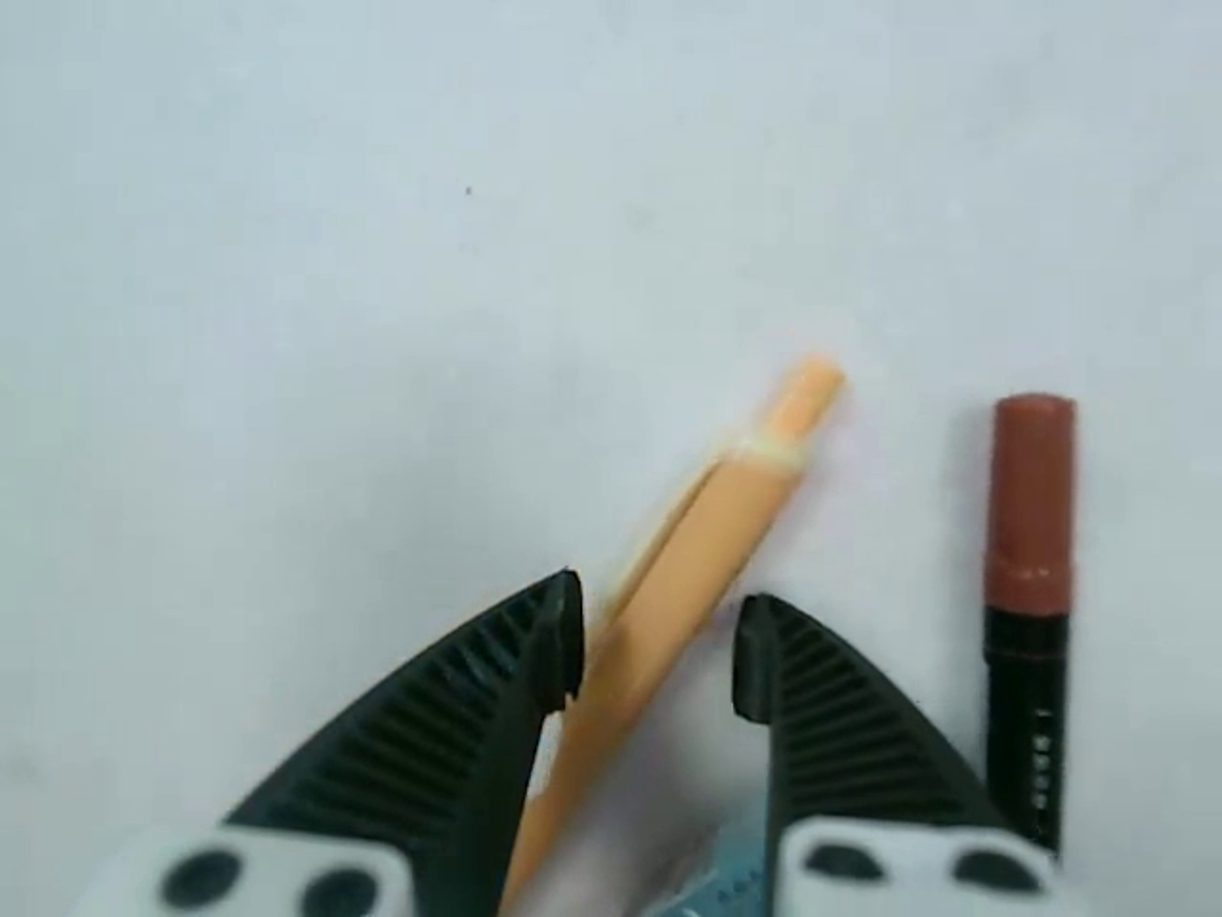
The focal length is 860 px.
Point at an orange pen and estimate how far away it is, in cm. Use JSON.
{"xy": [716, 518], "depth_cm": 14.0}
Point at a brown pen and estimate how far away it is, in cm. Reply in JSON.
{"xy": [1032, 554], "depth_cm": 12.6}
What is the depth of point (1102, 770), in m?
0.14
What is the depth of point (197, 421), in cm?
17.1
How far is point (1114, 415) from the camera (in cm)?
13.1
